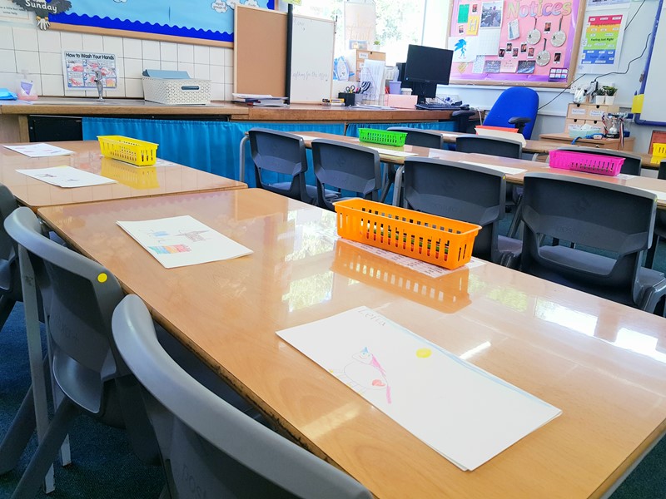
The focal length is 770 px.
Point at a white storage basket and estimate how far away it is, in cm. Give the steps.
Position in the image: (176, 91)
Edges: (143, 89), (210, 92)
Size in pixels = sqrt((210 - 143)^2 + (92 - 89)^2) = 67 px
Actual size ≈ 29.4 cm
Depth = focal length * actual size / size in pixels = 770 * 29.4 / 67 = 337.9 cm
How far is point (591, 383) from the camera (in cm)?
145.8
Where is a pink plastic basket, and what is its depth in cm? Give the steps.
Position in the image: (586, 162)
Edges: (550, 158), (621, 166)
Size in pixels = sqrt((621 - 550)^2 + (166 - 158)^2) = 71 px
Actual size ≈ 25.3 cm
Depth = focal length * actual size / size in pixels = 770 * 25.3 / 71 = 274.4 cm
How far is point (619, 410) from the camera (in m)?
1.421
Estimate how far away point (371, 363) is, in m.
1.476
